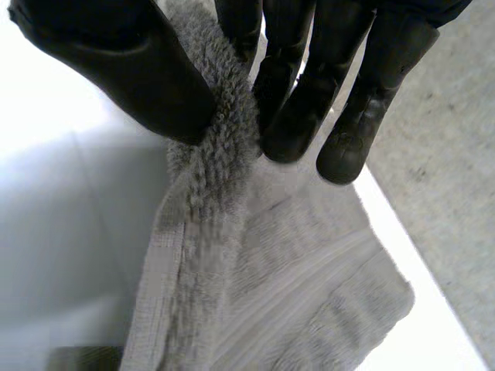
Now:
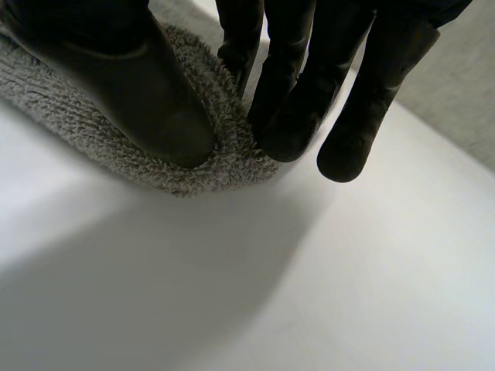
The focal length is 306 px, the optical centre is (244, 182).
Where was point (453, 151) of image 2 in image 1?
[429, 283]
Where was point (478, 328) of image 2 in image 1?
out of view
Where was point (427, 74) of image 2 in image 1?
[432, 201]
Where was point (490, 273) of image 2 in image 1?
out of view
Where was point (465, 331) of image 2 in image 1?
out of view
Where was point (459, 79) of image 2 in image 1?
[459, 219]
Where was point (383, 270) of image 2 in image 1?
out of view
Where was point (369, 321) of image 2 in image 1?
out of view
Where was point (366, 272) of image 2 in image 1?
out of view
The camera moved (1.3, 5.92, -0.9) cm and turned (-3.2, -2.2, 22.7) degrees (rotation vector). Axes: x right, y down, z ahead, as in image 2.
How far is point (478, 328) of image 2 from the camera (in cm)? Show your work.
In image 1: out of view, so can't triangulate
Depth by eye ~ 28.9 cm
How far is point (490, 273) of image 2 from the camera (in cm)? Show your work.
In image 1: out of view, so can't triangulate
Depth by eye ~ 34.2 cm
